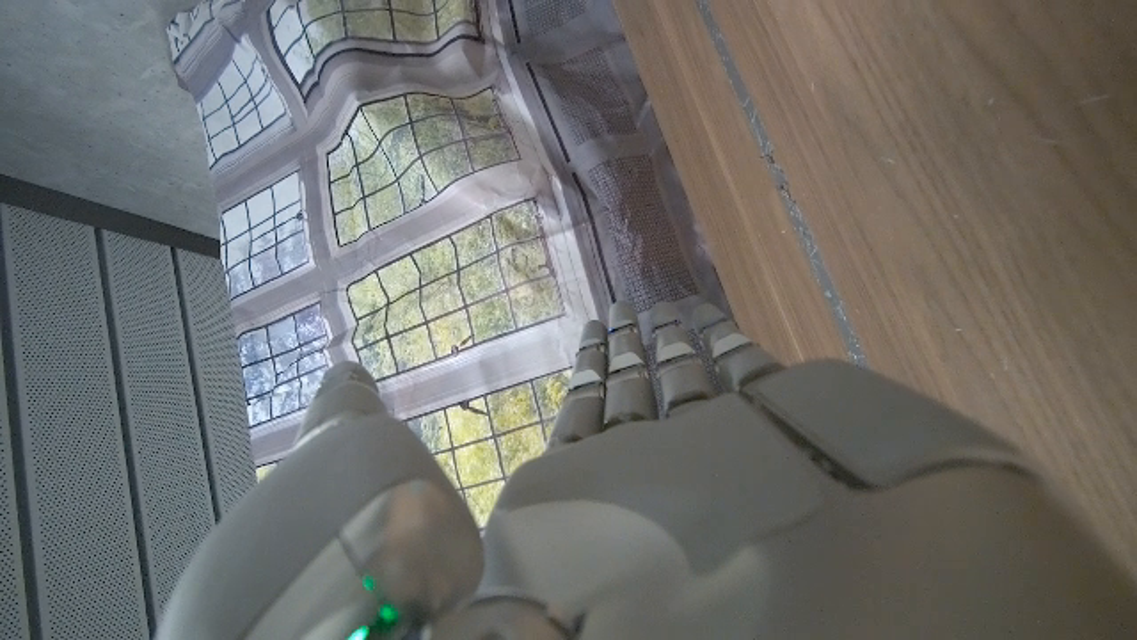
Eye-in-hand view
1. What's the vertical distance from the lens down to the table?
It's 15.0 centimeters up.
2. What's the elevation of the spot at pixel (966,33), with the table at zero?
Its height is 0.0 centimeters.
